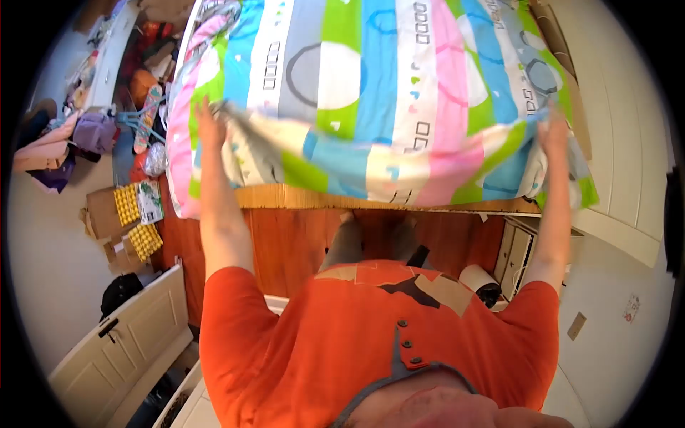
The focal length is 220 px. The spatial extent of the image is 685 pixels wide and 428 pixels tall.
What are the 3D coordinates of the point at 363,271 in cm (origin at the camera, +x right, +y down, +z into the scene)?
(2.7, 7.4, 32.8)

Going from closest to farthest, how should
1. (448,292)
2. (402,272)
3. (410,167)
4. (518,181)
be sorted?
(448,292)
(402,272)
(410,167)
(518,181)

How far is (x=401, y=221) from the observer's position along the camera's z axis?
122.0 cm

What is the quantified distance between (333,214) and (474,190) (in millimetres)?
762

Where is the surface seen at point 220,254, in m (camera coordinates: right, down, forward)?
(-0.175, 0.044, 0.269)

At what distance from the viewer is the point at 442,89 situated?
2.091ft

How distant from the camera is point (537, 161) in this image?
0.516 m

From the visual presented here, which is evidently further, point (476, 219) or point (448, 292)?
point (476, 219)

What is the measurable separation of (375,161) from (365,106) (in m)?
0.338

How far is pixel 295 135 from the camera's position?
455 mm

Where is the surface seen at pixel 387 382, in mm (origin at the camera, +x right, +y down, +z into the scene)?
(41, 154, 169)

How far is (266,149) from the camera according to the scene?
0.681m

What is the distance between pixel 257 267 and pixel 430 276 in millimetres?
1351

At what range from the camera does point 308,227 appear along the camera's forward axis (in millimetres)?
1283

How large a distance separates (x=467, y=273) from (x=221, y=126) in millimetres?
1421

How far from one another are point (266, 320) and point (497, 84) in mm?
1042

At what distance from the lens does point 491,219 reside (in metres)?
1.171

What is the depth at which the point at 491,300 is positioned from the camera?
3.441 feet

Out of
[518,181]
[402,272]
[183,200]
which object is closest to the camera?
[402,272]

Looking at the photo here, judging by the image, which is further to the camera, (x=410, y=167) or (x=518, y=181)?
(x=518, y=181)

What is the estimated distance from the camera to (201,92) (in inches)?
26.08

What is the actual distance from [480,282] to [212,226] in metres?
1.378

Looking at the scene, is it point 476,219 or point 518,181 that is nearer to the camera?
point 518,181
